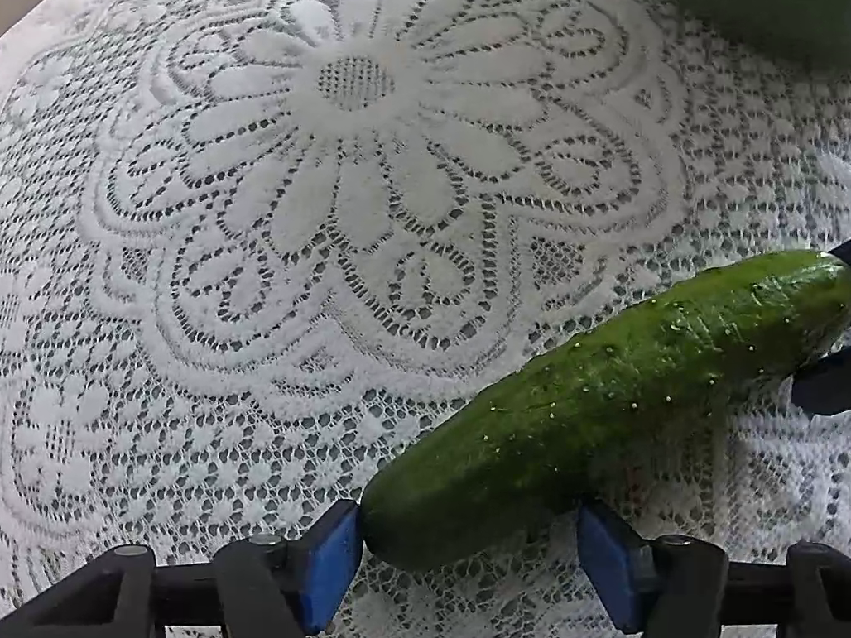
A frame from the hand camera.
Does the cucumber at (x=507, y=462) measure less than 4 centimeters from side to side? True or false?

True.

